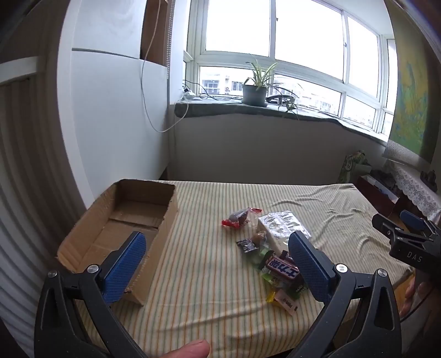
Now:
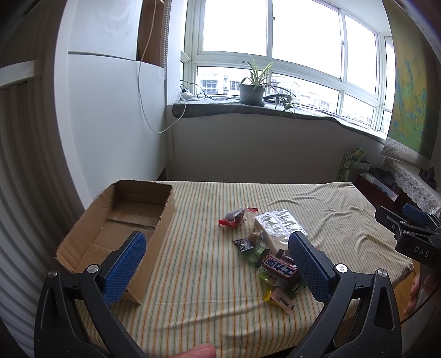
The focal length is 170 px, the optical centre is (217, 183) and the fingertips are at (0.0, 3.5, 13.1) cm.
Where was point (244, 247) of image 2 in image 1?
[248, 248]
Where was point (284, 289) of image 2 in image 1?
[288, 290]
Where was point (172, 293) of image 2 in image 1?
[175, 294]
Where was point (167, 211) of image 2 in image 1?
[170, 212]
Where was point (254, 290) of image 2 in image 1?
[258, 291]
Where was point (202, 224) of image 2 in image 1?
[205, 225]
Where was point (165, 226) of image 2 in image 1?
[168, 226]
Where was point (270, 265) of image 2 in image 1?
[274, 266]
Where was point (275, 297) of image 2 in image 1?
[279, 298]
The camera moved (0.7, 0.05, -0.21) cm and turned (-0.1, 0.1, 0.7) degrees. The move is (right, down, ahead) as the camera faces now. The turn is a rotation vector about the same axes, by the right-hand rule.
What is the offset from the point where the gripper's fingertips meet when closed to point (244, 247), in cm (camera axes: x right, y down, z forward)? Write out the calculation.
Match in image 1: (248, 248)
Lens distortion: small
Without the rotation = (248, 248) rotated by (0.1, -0.1, -0.7) degrees = (248, 247)
Shift in x = 248 - 244 = 4 px, too small to triangulate
Depth: about 29.0 cm
Right of the camera: about 4.9 cm
Down from the camera: about 11.5 cm
From the fingertips = (right, down, depth) - fingertips = (4.9, 11.5, 29.0) - (0.0, 3.5, 13.1) = (4.9, 8.0, 15.9) cm
Would the fingertips close on that exact spot? no
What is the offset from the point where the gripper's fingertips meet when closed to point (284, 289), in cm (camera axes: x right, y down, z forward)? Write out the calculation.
Match in image 1: (288, 290)
Lens distortion: too large to triangulate
Depth: about 21.3 cm
Right of the camera: about 10.5 cm
Down from the camera: about 16.5 cm
From the fingertips = (right, down, depth) - fingertips = (10.5, 16.5, 21.3) - (0.0, 3.5, 13.1) = (10.5, 13.0, 8.2) cm
Would the fingertips close on that exact spot? no
